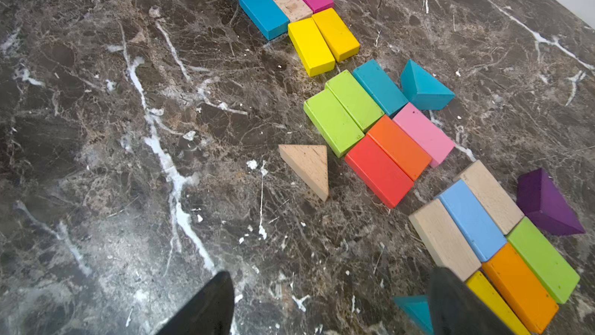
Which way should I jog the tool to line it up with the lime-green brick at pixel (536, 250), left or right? Looks like right.
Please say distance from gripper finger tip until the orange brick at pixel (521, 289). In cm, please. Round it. Distance is 20 cm.
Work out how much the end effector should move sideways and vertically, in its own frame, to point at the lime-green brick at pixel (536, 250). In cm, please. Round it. Go 17 cm to the right and 9 cm down.
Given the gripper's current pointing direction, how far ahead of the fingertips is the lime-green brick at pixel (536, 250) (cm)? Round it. 9 cm in the pointing direction.
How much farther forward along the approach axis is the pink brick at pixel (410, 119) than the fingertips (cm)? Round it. Approximately 17 cm.
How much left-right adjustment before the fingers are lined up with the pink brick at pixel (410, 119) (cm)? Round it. From here, 8 cm to the right.
